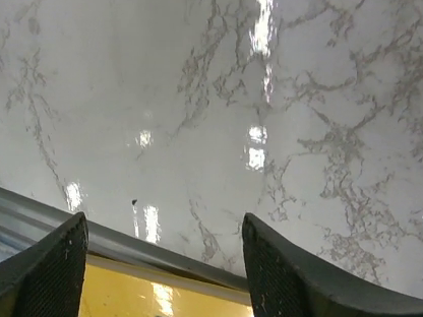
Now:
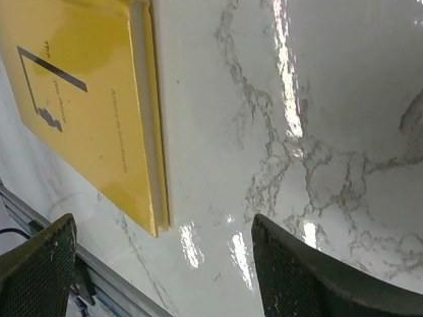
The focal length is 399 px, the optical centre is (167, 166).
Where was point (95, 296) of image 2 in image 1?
out of view
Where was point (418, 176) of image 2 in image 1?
[312, 27]
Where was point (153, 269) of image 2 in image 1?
[64, 171]
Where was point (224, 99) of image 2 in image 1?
out of view
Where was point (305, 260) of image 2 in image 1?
on the gripper
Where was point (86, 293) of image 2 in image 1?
out of view
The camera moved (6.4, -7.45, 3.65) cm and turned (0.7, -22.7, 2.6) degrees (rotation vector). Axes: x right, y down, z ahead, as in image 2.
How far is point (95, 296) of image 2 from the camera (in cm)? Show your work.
In image 1: out of view, so can't triangulate
Estimated depth: about 51.2 cm
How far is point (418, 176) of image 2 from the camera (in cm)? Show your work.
In image 1: (312, 27)
Lens distortion: small
Without the rotation = (312, 27) rotated by (-0.7, 22.7, -2.6) degrees = (524, -17)
Shift in y = -17 - 176 = -193 px
Pixels from centre = -17 - 166 = -183 px
Depth = (focal length * move down - pixels from centre * move ahead) / shift = (399 * (-7.45) - (-183) * 3.65) / (-193) = (-2972.55 - (-667.95)) / (-193) = -2304.6 / (-193) = 11.9 cm
